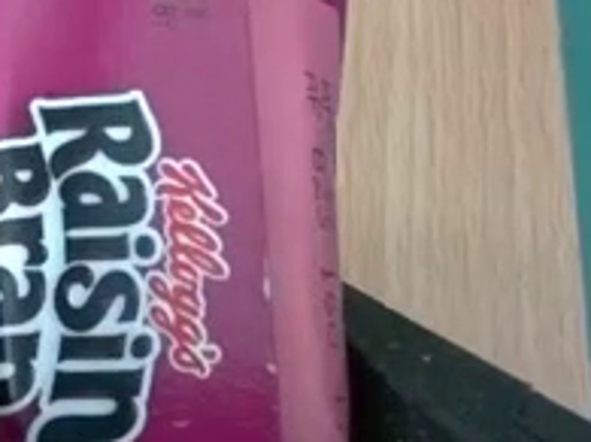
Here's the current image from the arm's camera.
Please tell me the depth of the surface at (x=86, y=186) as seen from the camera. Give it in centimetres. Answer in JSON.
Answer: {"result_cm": 7.9}
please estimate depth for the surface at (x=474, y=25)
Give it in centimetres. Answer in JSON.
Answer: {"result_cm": 22.6}
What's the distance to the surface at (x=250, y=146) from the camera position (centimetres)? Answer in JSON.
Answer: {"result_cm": 8.2}
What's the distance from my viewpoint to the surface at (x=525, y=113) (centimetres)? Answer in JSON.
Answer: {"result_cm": 22.1}
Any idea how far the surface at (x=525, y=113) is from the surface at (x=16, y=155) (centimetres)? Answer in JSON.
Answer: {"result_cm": 15.9}
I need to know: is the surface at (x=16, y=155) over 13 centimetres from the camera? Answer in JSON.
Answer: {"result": false}
